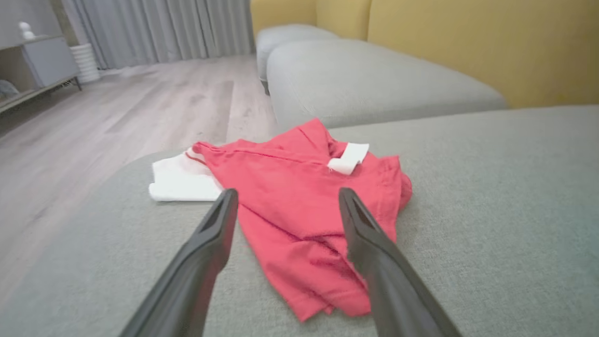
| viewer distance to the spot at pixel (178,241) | 24 centimeters |
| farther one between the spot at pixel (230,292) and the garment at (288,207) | the garment at (288,207) |
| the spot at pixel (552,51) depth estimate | 61 centimeters |
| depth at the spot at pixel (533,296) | 19 centimeters |
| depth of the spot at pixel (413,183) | 29 centimeters |
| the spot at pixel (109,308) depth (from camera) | 19 centimeters |
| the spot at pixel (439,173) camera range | 30 centimeters |
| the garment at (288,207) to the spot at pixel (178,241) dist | 12 centimeters |
